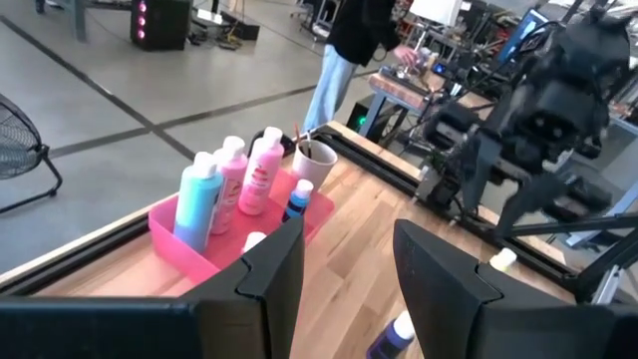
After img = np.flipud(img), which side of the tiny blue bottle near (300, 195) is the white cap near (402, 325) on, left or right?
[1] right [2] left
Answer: 1
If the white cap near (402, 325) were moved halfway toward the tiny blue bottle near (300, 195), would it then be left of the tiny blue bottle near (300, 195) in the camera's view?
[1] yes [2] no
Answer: 2
